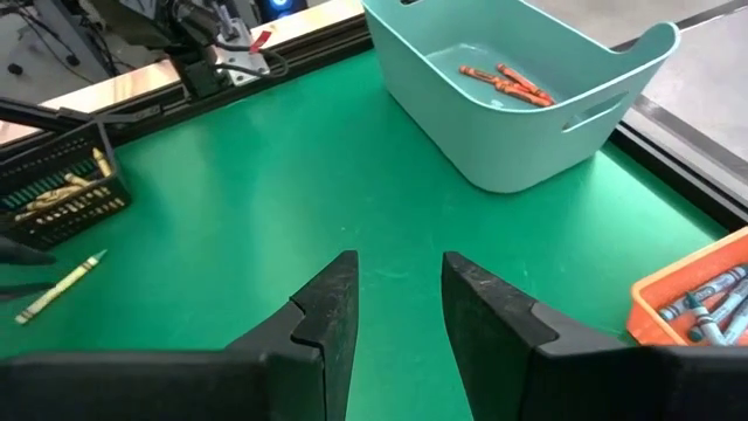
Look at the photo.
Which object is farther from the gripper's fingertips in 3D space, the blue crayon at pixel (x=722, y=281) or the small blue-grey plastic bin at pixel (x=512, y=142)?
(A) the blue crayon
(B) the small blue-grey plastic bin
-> A
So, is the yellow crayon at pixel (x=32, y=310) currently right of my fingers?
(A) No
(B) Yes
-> A
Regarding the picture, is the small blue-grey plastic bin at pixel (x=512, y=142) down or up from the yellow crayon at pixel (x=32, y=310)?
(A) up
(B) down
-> A
